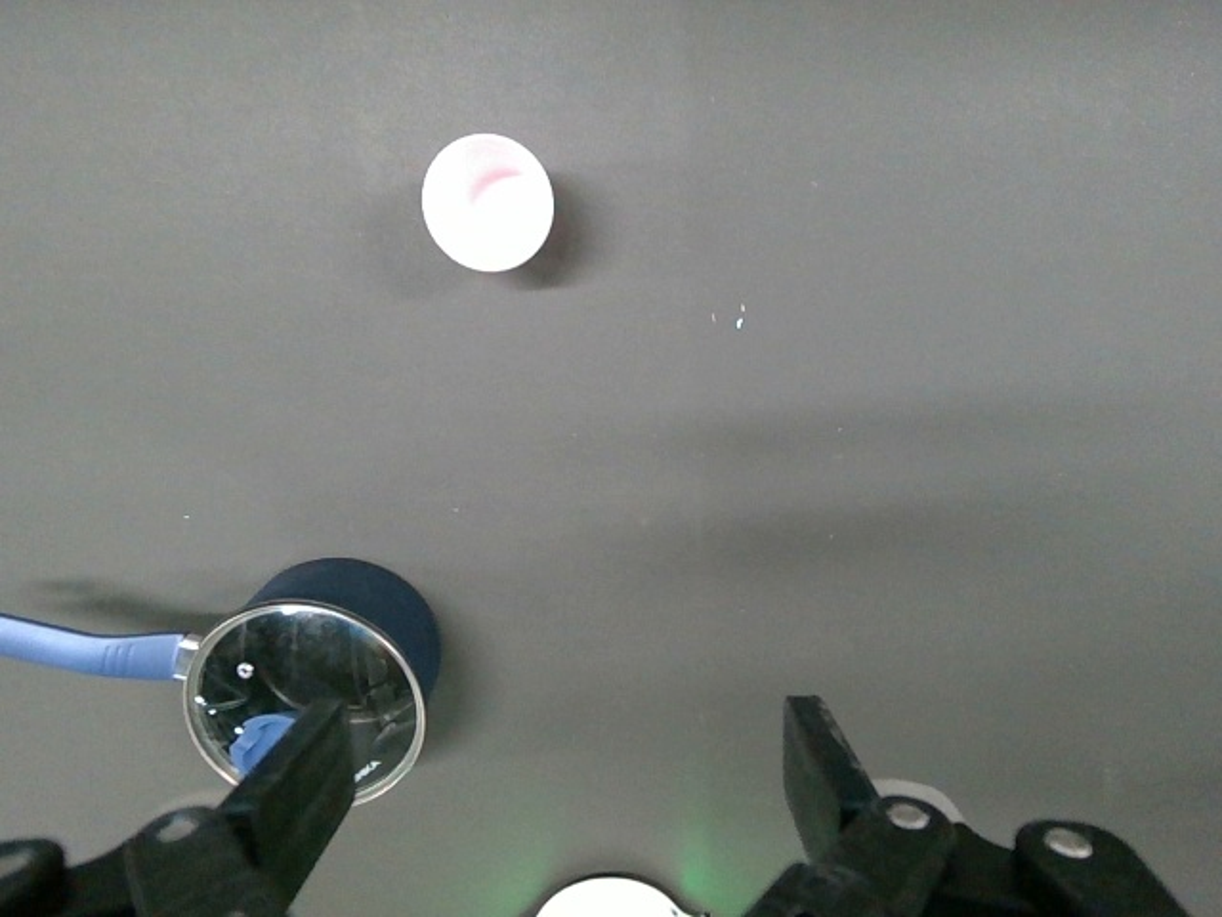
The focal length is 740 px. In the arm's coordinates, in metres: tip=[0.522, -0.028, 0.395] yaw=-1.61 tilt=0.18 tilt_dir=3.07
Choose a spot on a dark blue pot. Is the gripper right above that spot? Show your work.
Dark blue pot: at (327, 669)
Spot straight below the gripper: (604, 411)
Error right in the picture: about -0.204 m
Error up in the picture: about -0.172 m
Picture right, in the arm's axes = (cos(yaw), sin(yaw)) = (cos(-1.61), sin(-1.61)) = (-0.039, -0.999)
Picture up, in the arm's axes = (-sin(yaw), cos(yaw)) = (0.999, -0.039)
Move = error right * picture right + error up * picture up = -0.204 * (-0.039, -0.999) + (-0.172) * (0.999, -0.039) = (-0.164, 0.211) m
Target = tip + move = (0.522, -0.028) + (-0.164, 0.211) = (0.358, 0.183) m
Length of the move = sqrt((-0.164)^2 + 0.211^2) = 0.267 m
Lined up (within 0.02 m)? 0.267 >= 0.02, so no
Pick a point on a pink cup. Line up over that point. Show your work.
Pink cup: at (487, 201)
Spot straight below the gripper: (604, 411)
Error right in the picture: about -0.070 m
Error up in the picture: about 0.145 m
Picture right, in the arm's axes = (cos(yaw), sin(yaw)) = (cos(-1.61), sin(-1.61)) = (-0.039, -0.999)
Picture up, in the arm's axes = (-sin(yaw), cos(yaw)) = (0.999, -0.039)
Move = error right * picture right + error up * picture up = -0.070 * (-0.039, -0.999) + 0.145 * (0.999, -0.039) = (0.148, 0.064) m
Target = tip + move = (0.522, -0.028) + (0.148, 0.064) = (0.670, 0.036) m
Length of the move = sqrt(0.148^2 + 0.064^2) = 0.161 m
Lined up before moving (within 0.02 m)? 0.161 >= 0.02, so no
